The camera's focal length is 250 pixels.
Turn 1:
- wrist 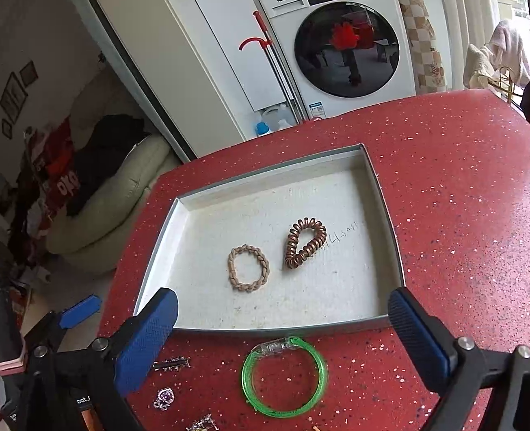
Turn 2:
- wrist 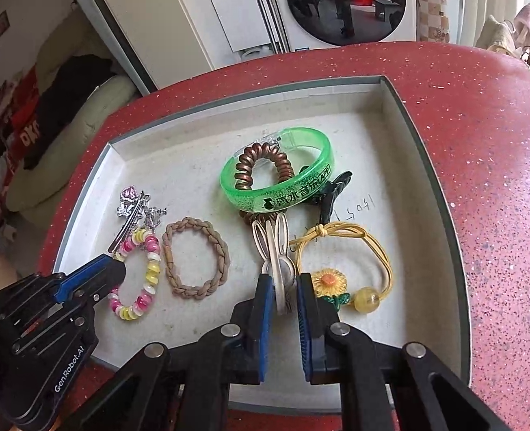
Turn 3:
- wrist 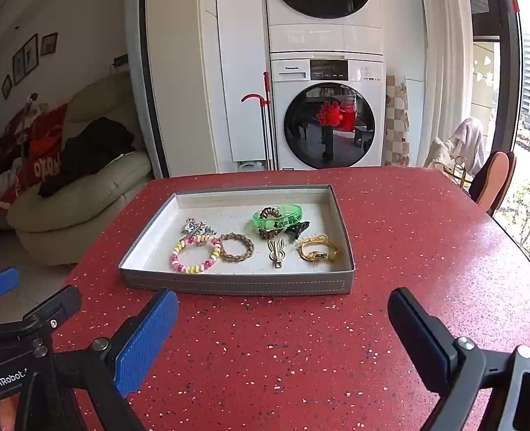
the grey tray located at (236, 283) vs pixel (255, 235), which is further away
Pixel (255, 235)
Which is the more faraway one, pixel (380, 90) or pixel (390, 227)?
Pixel (380, 90)
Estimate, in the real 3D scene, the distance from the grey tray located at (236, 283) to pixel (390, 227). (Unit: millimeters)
251 mm
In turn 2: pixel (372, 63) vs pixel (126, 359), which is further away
Pixel (372, 63)
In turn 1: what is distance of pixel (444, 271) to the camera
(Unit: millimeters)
178 mm
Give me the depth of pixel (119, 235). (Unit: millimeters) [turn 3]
419 mm
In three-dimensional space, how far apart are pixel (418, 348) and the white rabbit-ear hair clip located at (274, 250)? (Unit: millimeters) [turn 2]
96 mm
